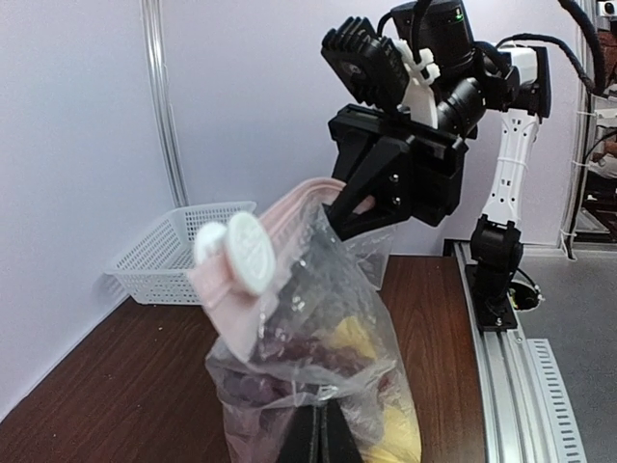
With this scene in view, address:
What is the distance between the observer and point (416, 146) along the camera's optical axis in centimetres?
19.4

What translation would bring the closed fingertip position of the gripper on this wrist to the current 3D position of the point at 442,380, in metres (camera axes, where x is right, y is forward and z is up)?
(0.169, 0.298, -0.136)

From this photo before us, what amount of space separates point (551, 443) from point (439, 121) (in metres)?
0.379

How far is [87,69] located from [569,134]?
3.494 ft

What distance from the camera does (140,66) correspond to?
0.669m

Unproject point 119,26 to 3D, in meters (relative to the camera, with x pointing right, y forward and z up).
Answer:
(-0.481, 0.569, 0.521)

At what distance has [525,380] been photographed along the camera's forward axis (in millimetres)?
355

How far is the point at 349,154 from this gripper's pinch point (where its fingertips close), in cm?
15.8

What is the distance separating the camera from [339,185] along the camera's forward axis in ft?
0.651

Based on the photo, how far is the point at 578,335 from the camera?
400 millimetres

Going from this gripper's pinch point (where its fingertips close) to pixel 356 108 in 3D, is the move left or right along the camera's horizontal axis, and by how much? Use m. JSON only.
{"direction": "right", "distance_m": 0.028}

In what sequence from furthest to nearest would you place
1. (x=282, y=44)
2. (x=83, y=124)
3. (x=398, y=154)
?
(x=282, y=44) > (x=83, y=124) > (x=398, y=154)

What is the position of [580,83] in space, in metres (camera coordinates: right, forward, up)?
(0.569, 0.482, 0.340)

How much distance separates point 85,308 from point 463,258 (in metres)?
0.822

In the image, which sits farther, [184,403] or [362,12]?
[362,12]

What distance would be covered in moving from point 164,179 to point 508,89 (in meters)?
0.829

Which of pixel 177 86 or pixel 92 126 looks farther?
pixel 177 86

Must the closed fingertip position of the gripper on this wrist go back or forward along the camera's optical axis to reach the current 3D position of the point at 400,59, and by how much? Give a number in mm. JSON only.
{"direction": "forward", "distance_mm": 58}

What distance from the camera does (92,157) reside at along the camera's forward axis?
0.569 m

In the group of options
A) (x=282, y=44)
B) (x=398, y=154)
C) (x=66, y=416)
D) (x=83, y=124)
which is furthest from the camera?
(x=282, y=44)

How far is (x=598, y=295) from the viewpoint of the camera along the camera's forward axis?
470mm

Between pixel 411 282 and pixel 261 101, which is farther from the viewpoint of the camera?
pixel 261 101

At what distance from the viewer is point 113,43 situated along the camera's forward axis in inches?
22.33

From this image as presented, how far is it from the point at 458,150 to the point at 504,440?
334 millimetres

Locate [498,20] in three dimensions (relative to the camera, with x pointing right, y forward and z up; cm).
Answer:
(37.5, 49.0, 45.4)

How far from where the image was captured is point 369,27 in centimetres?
13.7

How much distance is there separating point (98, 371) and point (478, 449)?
0.579 m
